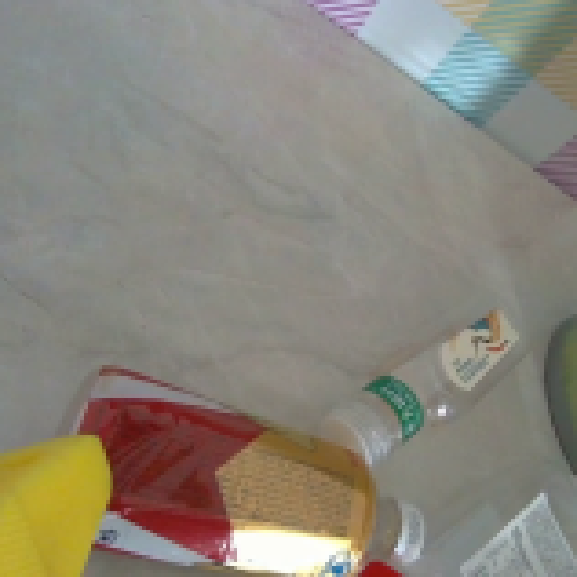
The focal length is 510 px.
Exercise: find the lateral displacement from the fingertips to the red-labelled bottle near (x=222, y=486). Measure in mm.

Probably 56 millimeters left.

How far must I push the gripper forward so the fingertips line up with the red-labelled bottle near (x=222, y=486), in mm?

About 80 millimeters, forward only.

